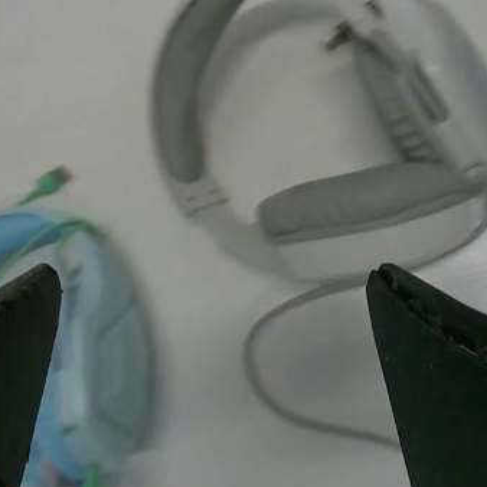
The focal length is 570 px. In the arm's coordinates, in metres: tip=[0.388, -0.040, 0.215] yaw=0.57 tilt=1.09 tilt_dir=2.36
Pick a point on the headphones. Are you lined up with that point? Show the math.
Headphones: at (407, 212)
Where the gripper would land if lowered vertically: (351, 292)
Error right in the picture ≈ 0.043 m
Error up in the picture ≈ 0.033 m
Picture right, in the arm's axes = (cos(yaw), sin(yaw)) = (cos(0.57), sin(0.57)) = (0.842, 0.540)
Picture up, in the arm's axes = (-sin(yaw), cos(yaw)) = (-0.540, 0.842)
Move = error right × picture right + error up × picture up = 0.043 × (0.842, 0.540) + 0.033 × (-0.540, 0.842) = (0.018, 0.051) m
New position = tip + move = (0.388, -0.040) + (0.018, 0.051) = (0.406, 0.011) m
Length of the move = √(0.018² + 0.051²) = 0.054 m
Lined up (within 0.02 m)? 0.054 ≥ 0.02, so no
